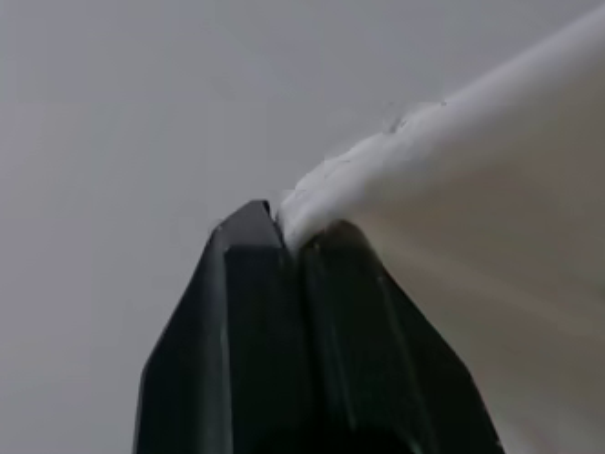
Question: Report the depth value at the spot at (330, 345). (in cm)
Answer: roughly 6.9 cm

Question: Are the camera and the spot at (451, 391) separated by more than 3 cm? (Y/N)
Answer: Y

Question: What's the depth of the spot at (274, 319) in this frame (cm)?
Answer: roughly 7.1 cm

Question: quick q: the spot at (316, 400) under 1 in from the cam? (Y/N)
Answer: N

